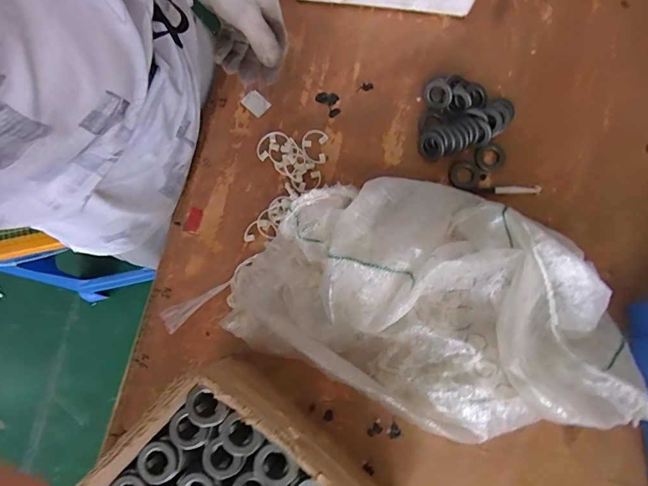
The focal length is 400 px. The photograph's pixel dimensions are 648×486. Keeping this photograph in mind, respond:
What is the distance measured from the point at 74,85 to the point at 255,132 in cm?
32.6

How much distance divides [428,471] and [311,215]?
1.253 ft

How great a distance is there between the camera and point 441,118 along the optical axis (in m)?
0.628

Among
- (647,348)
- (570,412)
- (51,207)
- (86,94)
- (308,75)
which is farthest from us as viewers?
(308,75)

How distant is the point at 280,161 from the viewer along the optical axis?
0.606m

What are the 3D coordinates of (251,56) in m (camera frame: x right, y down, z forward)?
(-0.087, -0.224, 0.483)

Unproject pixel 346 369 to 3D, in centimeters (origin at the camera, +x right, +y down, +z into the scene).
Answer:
(2.7, 15.6, 49.8)

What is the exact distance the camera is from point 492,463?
55.0 cm

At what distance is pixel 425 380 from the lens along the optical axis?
526mm

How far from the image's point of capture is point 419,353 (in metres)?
0.530

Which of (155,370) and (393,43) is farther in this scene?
(393,43)

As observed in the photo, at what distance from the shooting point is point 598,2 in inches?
25.86

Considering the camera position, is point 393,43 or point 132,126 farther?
point 393,43

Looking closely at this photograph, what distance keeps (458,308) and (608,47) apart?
1.681 ft

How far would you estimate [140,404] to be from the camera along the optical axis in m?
0.555

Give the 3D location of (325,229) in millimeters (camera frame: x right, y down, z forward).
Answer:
(2, -17, 497)

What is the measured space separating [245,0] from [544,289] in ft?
1.590

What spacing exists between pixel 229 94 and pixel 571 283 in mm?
552

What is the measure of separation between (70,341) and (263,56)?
4.100 feet

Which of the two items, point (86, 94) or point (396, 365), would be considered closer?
point (86, 94)

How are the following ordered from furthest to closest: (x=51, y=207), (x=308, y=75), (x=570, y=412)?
(x=308, y=75)
(x=570, y=412)
(x=51, y=207)

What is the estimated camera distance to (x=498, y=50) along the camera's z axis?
66.4cm

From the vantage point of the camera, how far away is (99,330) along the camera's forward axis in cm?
128.4
